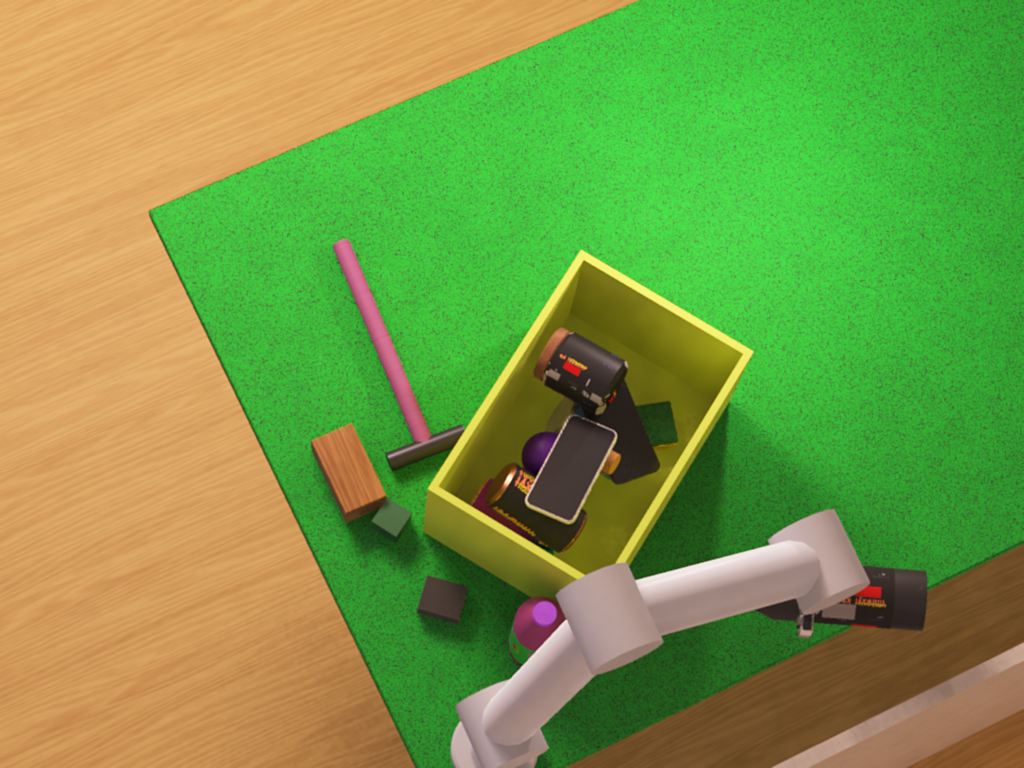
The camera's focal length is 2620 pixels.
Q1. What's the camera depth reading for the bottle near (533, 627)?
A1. approx. 3.32 m

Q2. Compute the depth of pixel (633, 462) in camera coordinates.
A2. approx. 3.43 m

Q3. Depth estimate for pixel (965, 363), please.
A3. approx. 3.63 m

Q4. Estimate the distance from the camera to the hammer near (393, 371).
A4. approx. 3.55 m

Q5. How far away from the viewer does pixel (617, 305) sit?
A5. approx. 3.49 m

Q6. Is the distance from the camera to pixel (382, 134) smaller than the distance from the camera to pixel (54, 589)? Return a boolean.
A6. true

